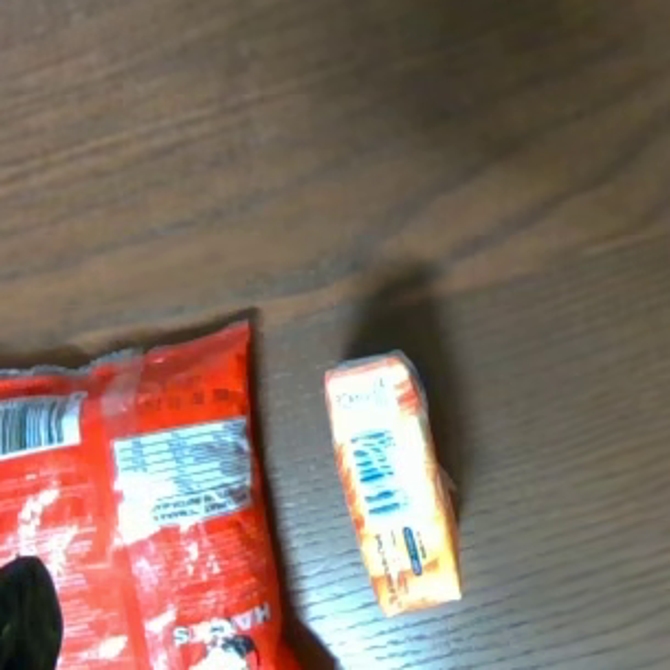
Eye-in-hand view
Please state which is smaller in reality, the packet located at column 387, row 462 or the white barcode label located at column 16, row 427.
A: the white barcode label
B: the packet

A

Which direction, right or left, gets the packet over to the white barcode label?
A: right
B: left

B

